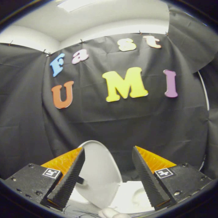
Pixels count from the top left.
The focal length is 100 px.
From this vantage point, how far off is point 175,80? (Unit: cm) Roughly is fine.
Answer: 75 cm
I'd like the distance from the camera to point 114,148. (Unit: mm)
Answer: 932 mm
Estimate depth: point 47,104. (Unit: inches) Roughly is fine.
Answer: 41 in
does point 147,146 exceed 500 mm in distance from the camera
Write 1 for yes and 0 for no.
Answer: 1
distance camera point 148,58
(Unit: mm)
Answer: 781 mm
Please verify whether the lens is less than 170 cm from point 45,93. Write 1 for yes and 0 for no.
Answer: 1
